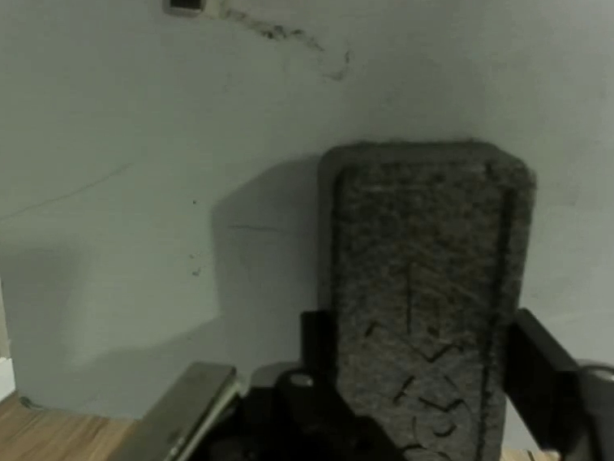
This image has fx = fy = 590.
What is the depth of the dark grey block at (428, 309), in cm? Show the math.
True size ≈ 4.7 cm
Opposite edges: (334, 311), (515, 308)
Size in the image = sqrt((515 - 334)^2 + (311 - 308)^2) = 181 px
Distance from the camera = focal length * true size / size in the image = 590 * 4.7 / 181 = 15.3 cm
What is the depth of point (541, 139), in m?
0.17
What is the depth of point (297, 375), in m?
0.12
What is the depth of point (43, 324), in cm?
20.2
